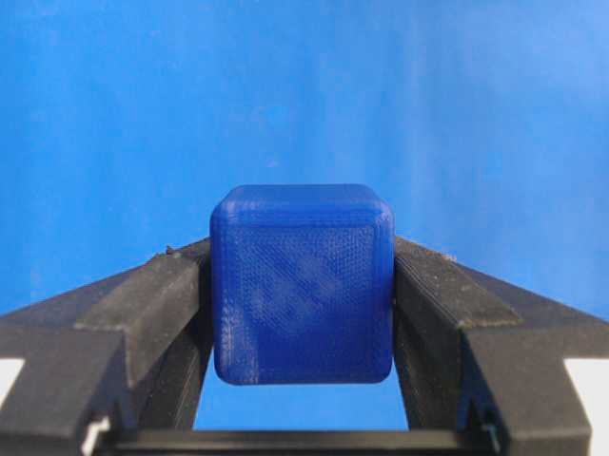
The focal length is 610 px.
<question>How much farther from the camera is the spot at pixel (106, 263) than the blue block near (302, 285)? Use a full sentence.</question>
<answer>The offset in depth of the spot at pixel (106, 263) relative to the blue block near (302, 285) is 22.8 cm.</answer>
<question>How much farther from the camera is the spot at pixel (24, 194) than the spot at pixel (461, 343)? Use a full sentence.</question>
<answer>The offset in depth of the spot at pixel (24, 194) relative to the spot at pixel (461, 343) is 25.7 cm.</answer>
<question>How much farther from the camera is the spot at pixel (461, 207) than the spot at pixel (275, 264)? Use a full sentence.</question>
<answer>The offset in depth of the spot at pixel (461, 207) relative to the spot at pixel (275, 264) is 24.6 cm.</answer>
